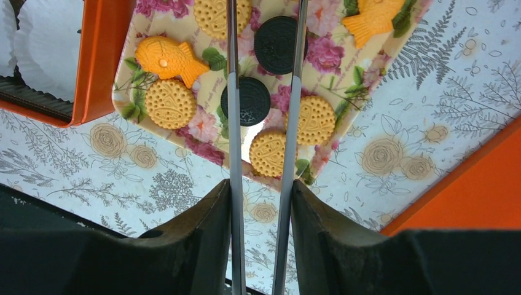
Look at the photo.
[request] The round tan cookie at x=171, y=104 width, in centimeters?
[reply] 4.9 cm
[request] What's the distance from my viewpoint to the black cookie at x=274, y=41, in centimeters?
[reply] 22.2 cm
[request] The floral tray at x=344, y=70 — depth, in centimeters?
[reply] 24.2 cm
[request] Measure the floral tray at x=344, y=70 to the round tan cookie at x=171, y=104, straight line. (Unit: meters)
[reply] 0.164 m
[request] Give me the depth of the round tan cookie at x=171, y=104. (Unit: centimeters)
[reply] 25.0 cm
